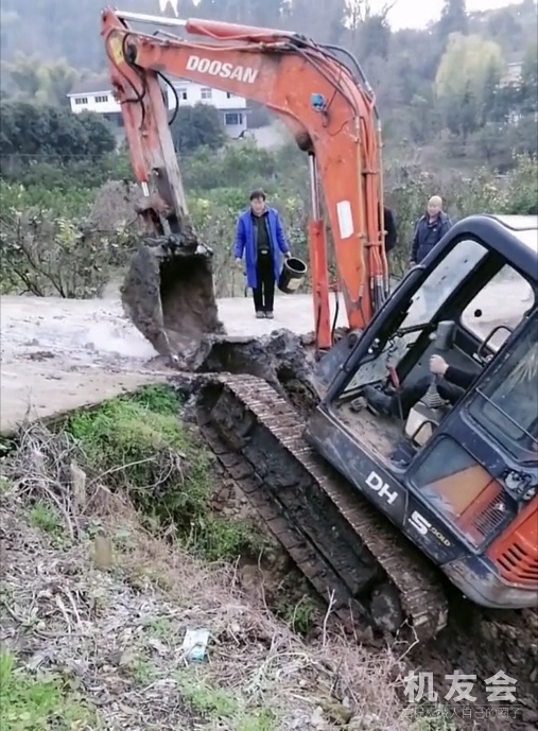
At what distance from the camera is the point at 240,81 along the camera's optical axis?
18.4 feet

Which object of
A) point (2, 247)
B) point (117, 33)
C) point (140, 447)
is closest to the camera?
point (140, 447)

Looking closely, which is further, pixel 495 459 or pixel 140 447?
pixel 140 447

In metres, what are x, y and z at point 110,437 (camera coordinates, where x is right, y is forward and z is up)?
(-0.92, 4.82, -0.42)

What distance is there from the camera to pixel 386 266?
5141mm

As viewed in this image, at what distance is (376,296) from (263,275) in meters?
3.24

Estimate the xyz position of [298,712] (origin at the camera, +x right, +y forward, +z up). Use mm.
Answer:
(108, 3012, -1261)

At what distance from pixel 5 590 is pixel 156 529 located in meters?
1.25

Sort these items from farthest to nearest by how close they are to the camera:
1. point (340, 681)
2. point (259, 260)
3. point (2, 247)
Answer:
point (2, 247) > point (259, 260) > point (340, 681)

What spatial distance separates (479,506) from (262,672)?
1249 millimetres

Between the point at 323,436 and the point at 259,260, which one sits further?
the point at 259,260

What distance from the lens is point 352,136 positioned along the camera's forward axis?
16.4ft

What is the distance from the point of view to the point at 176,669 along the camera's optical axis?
3.10 meters

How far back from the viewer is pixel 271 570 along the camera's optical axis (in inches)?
184

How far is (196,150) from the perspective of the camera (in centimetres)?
2372

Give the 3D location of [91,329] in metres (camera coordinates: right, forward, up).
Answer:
(-1.72, 8.02, 0.35)

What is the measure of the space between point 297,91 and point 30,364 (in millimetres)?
2815

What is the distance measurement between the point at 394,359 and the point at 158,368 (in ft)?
7.65

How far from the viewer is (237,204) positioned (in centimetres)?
1833

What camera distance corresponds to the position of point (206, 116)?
22453mm

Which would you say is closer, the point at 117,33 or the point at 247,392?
the point at 247,392

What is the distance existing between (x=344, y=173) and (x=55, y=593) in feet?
9.83

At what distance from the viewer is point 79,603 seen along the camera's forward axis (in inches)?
133
